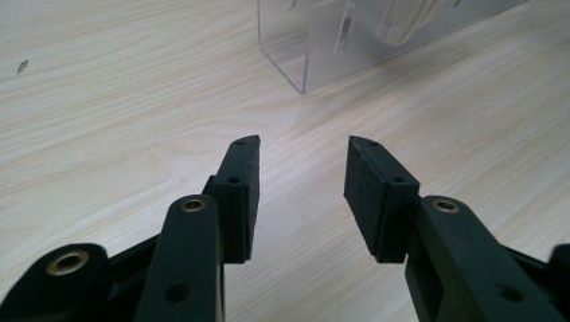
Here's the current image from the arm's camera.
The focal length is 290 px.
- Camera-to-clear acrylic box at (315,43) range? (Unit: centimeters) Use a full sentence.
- The clear acrylic box at (315,43) is at a depth of 18.1 centimetres.
